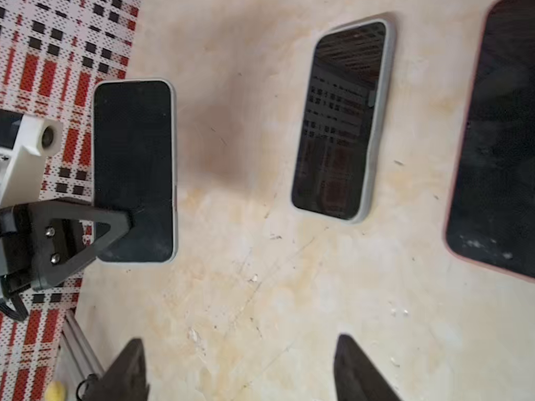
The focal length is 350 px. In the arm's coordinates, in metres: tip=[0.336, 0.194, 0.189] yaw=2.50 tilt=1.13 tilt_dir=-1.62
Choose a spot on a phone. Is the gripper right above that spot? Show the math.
Phone: pixel (133, 158)
Going straight down, the gripper lands at: (468, 333)
Error right in the picture ≈ -0.188 m
Error up in the picture ≈ 0.128 m
Picture right, in the arm's axes = (cos(yaw), sin(yaw)) = (cos(2.50), sin(2.50)) = (-0.801, 0.598)
Picture up, in the arm's axes = (-sin(yaw), cos(yaw)) = (-0.598, -0.801)
Move = error right * picture right + error up * picture up = -0.188 * (-0.801, 0.598) + 0.128 * (-0.598, -0.801) = (0.074, -0.215) m
New position = tip + move = (0.336, 0.194) + (0.074, -0.215) = (0.410, -0.021) m
Length of the move = sqrt(0.074^2 + (-0.215)^2) = 0.227 m
Lined up (within 0.02 m)? 0.227 >= 0.02, so no
